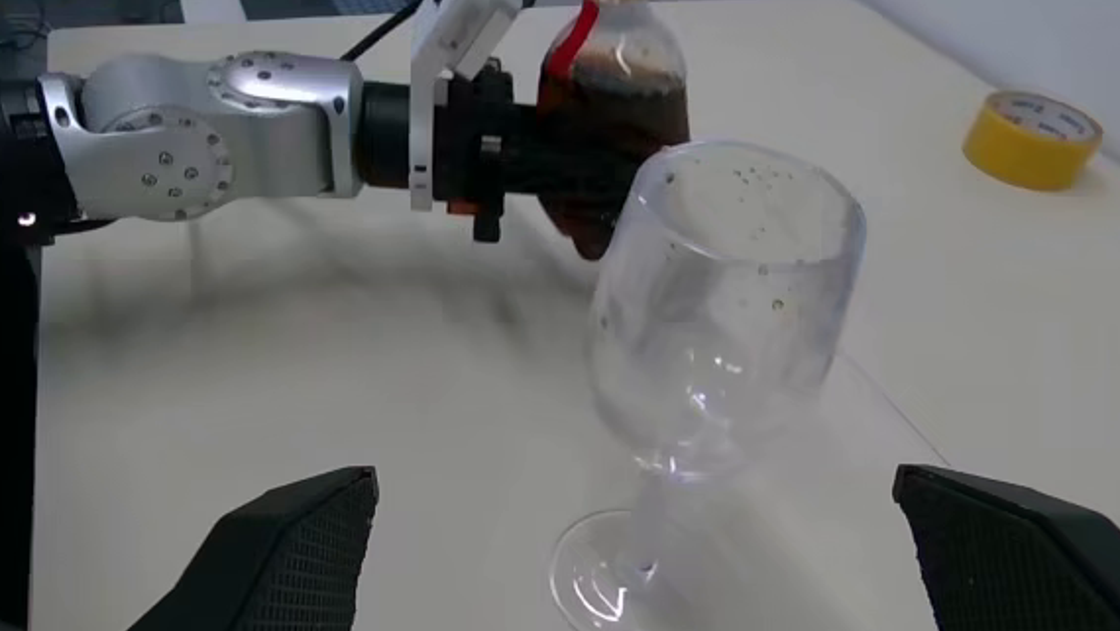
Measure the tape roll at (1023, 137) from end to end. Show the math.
True span ≈ 9.0 cm
Edge pixels: (977, 118), (1085, 164)
Apparent span = √((1085 − 977)² + (164 − 118)²) = 117 px
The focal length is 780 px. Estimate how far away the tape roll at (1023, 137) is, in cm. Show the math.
Depth = focal length × true span / apparent span = 780 × 9.0 / 117 = 60.0 cm
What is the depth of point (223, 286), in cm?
41.5
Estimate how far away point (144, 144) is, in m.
0.318
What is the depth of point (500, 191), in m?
0.366
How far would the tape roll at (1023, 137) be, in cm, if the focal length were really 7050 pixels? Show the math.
Depth = focal length × true span / apparent span = 7050 × 9.0 / 117 = 542.3 cm
